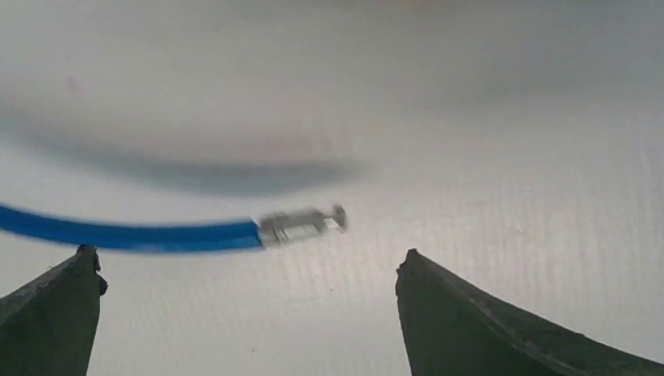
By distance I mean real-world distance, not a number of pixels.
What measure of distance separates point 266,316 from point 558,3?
16.6 centimetres

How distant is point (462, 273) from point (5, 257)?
0.782 ft

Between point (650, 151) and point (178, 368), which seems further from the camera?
point (178, 368)

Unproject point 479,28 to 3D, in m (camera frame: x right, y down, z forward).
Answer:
(0.046, -0.051, 0.184)

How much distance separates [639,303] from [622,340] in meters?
0.02

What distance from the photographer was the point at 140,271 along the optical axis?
25.9cm

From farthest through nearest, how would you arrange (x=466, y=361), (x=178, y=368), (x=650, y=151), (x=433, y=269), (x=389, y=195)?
(x=178, y=368) → (x=389, y=195) → (x=650, y=151) → (x=433, y=269) → (x=466, y=361)

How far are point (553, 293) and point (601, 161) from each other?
51 millimetres

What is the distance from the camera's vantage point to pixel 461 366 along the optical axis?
0.359 ft

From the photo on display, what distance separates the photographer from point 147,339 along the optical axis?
0.27 meters

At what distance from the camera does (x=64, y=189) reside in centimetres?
25.3

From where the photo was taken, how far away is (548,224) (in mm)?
201

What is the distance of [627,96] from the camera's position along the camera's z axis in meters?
0.18

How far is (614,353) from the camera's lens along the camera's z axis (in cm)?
9.0

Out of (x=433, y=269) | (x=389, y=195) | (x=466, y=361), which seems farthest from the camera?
(x=389, y=195)

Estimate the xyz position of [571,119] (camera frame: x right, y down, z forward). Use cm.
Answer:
(7.5, -2.2, 18.7)

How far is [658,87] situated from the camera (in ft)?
0.59

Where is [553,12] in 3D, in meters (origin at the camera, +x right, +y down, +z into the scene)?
(0.066, -0.053, 0.178)

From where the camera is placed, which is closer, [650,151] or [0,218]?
[650,151]

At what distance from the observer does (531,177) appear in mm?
197

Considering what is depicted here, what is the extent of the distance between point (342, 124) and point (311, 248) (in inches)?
2.15

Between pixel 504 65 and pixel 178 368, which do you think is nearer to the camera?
pixel 504 65

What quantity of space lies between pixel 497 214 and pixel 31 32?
8.10 inches
